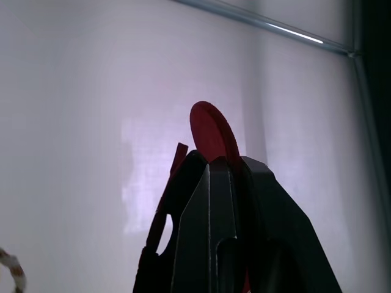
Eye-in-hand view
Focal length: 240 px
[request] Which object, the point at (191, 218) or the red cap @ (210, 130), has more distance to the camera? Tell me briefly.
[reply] Looks like the red cap @ (210, 130).
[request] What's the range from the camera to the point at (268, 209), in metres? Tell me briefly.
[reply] Roughly 0.064m from the viewpoint.
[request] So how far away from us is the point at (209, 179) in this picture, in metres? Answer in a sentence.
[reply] It's about 0.077m away.
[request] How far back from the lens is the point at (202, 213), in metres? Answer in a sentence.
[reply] I'd say 0.065m.
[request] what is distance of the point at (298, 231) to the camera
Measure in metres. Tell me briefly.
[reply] Close to 0.060m.
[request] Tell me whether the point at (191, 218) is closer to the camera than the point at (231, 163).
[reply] yes
